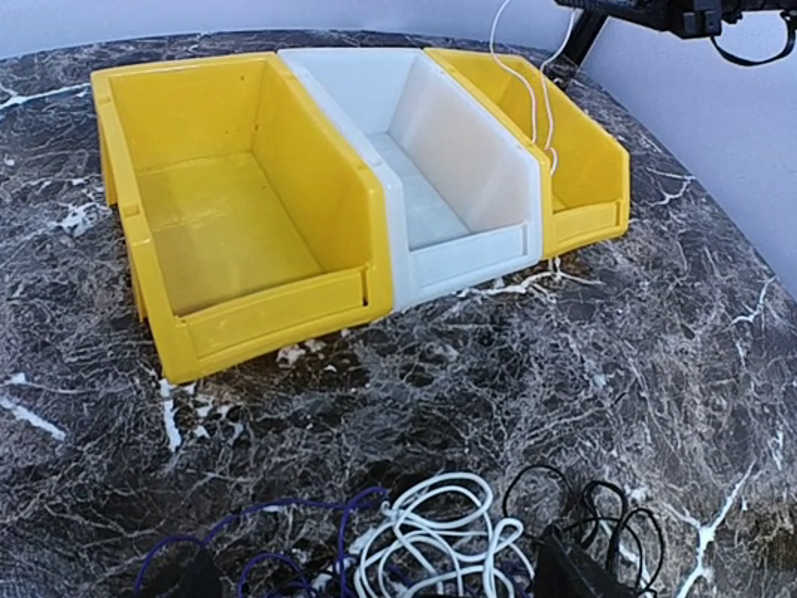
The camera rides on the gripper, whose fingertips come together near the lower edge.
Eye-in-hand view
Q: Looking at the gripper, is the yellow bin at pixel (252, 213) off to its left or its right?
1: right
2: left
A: 2
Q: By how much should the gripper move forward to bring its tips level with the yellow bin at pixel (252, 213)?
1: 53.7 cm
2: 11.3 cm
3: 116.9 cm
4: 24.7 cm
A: 4
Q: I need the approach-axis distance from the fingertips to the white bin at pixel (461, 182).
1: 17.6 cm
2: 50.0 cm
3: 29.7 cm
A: 3
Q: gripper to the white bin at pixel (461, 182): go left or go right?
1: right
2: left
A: 1
